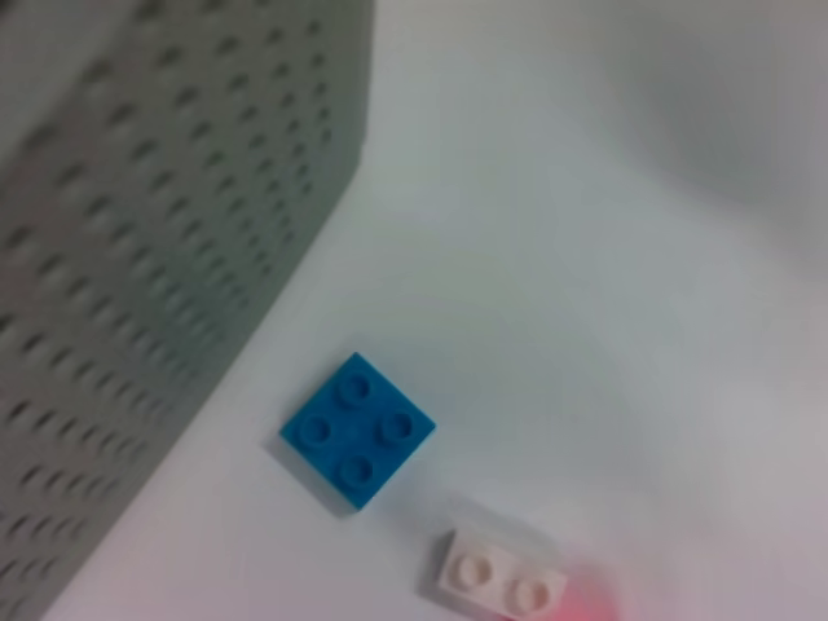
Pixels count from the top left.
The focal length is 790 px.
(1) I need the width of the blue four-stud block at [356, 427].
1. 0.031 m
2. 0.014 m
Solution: 1.
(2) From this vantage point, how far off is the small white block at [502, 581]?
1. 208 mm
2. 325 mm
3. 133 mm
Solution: 1.
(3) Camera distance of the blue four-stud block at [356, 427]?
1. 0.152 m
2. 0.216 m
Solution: 2.
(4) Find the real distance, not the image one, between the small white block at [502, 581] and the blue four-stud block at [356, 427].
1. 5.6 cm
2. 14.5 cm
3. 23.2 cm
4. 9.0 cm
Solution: 1.
